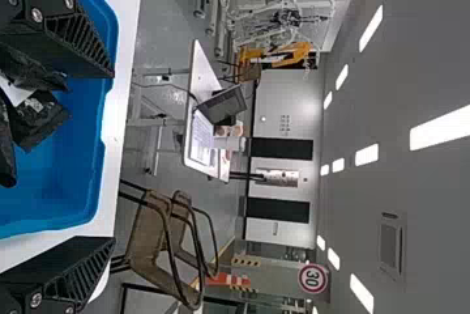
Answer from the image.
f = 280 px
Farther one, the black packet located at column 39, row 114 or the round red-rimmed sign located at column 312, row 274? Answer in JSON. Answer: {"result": "round red-rimmed sign"}
